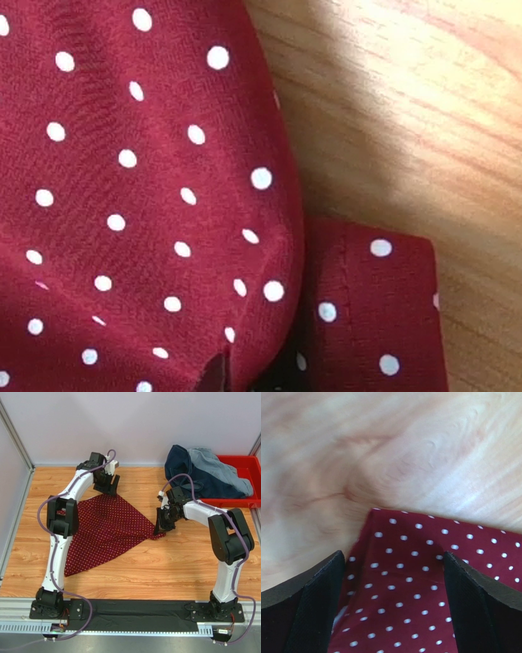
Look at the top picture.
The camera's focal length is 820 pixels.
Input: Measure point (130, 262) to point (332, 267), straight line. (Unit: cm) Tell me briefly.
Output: As the crow flies, point (130, 262) to point (332, 267) is 3.9 centimetres.
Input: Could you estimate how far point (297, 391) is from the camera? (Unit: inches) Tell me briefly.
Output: Point (297, 391) has a depth from the camera of 5.2 inches.
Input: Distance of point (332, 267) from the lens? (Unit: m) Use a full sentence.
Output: In this image, the depth of point (332, 267) is roughly 0.132 metres.
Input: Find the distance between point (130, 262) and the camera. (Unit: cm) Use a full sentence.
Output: Relative to the camera, point (130, 262) sits at a depth of 14.9 centimetres.
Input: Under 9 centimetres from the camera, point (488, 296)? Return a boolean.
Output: False
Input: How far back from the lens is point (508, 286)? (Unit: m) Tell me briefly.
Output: From the lens, point (508, 286) is about 0.126 metres away.
